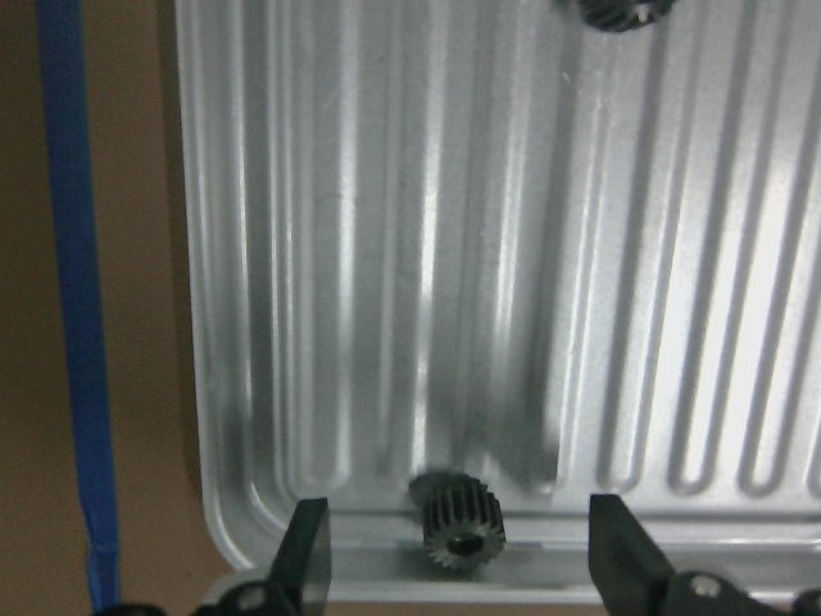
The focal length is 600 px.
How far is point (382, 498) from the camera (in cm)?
16.5
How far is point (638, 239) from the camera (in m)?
0.149
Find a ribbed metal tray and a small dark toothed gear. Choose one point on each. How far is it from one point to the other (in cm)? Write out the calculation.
Ribbed metal tray: pixel (506, 240), depth ≈ 14.8 cm
Small dark toothed gear: pixel (463, 525), depth ≈ 15.3 cm
Offset in the image plane ≈ 7.3 cm
Depth offset = 15.3 − 14.8 = 0.5 cm
Distance = √(offset in the image plane² + depth offset²) = √(7.3² + 0.5²) = 7.3 cm
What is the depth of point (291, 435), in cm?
15.9
